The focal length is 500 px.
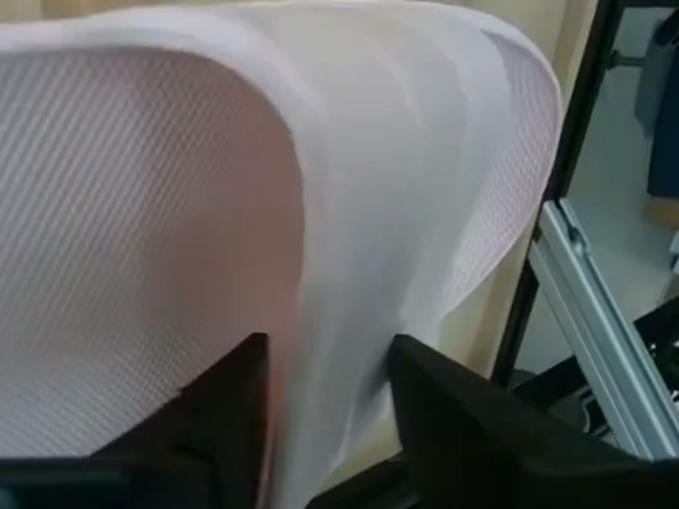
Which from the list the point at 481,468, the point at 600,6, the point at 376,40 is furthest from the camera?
the point at 600,6

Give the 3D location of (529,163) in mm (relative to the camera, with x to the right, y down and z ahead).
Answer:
(53, -26, 148)

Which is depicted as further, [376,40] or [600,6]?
[600,6]

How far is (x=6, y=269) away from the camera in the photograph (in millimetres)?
77

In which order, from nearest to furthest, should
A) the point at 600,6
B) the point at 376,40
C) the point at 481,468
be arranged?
the point at 481,468 → the point at 376,40 → the point at 600,6

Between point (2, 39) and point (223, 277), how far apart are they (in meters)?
0.06

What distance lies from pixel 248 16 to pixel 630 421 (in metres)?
0.22

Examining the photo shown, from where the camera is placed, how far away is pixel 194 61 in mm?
78

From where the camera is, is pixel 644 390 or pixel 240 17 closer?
pixel 240 17

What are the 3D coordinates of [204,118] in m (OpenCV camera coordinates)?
(-0.023, -0.023, 0.084)

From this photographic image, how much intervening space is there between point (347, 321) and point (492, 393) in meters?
0.03

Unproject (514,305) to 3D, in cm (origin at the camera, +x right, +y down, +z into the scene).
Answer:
(8.1, 2.4, 24.5)

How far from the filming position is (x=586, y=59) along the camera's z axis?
0.20 meters

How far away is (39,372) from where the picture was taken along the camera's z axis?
3.45 inches

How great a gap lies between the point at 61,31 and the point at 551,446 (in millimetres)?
85

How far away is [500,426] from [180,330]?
6.5 cm

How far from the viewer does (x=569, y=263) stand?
0.23 meters

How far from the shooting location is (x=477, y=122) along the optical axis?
0.368 ft

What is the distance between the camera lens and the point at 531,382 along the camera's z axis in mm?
265

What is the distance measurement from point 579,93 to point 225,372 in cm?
18.9

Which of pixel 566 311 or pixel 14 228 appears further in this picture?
pixel 566 311

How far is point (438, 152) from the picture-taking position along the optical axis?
0.331 feet

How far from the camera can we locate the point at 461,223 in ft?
0.42
